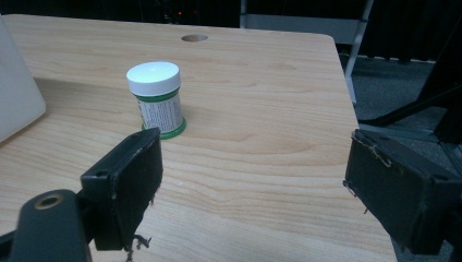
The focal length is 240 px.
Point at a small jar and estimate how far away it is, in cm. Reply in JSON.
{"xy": [155, 81], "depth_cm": 17.1}
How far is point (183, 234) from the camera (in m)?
0.14
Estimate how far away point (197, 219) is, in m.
0.14
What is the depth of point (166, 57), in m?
0.36
